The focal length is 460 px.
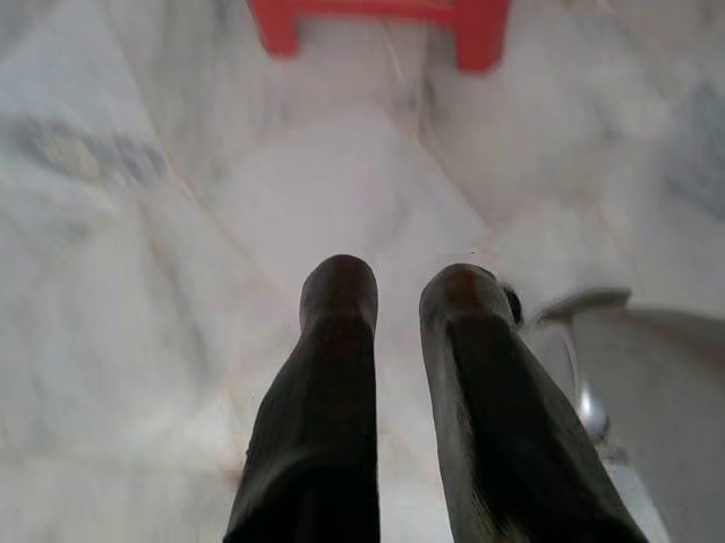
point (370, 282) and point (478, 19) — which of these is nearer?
point (370, 282)

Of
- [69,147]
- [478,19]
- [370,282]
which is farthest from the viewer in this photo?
[69,147]

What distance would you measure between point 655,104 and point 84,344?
876mm

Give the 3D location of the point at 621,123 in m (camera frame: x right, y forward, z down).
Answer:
(0.343, 0.601, -0.198)

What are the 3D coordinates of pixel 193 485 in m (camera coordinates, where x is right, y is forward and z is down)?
(-0.247, 0.650, 0.309)

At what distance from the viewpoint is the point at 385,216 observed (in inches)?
24.75

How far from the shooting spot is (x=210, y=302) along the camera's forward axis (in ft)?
2.137

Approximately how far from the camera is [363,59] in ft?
2.076

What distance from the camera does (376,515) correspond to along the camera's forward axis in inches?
2.95

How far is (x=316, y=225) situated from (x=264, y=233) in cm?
7.5

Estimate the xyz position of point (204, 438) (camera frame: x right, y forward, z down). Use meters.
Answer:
(-0.230, 0.649, 0.240)

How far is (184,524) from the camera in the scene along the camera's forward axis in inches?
25.61

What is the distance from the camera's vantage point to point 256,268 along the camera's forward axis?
25.28 inches

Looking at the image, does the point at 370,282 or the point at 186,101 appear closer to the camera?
the point at 370,282

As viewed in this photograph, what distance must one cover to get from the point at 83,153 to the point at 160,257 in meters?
0.204

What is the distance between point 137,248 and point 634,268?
27.42 inches

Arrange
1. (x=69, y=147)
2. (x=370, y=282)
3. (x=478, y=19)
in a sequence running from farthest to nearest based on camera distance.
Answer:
(x=69, y=147) > (x=478, y=19) > (x=370, y=282)

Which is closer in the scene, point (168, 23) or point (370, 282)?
point (370, 282)

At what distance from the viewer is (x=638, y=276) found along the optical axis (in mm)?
597

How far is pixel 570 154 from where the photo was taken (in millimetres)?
607

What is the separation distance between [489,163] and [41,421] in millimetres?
761

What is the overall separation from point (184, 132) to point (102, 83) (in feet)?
0.520

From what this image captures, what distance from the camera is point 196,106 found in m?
0.658
